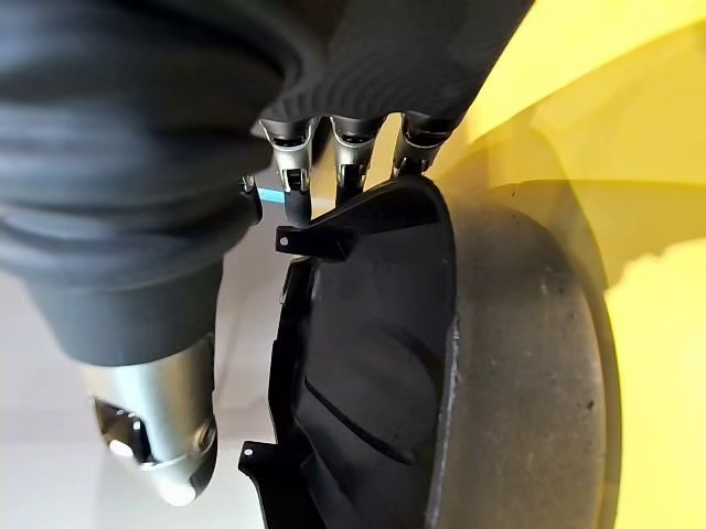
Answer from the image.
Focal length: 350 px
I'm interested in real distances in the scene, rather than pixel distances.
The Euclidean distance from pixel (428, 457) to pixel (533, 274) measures 9.6 cm.
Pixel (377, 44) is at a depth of 6.1 cm.
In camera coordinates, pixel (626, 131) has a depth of 10.1 cm.
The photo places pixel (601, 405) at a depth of 9.8 cm.
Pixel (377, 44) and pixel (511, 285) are 6.8 cm apart.
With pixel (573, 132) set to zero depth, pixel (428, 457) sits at 3.7 cm.
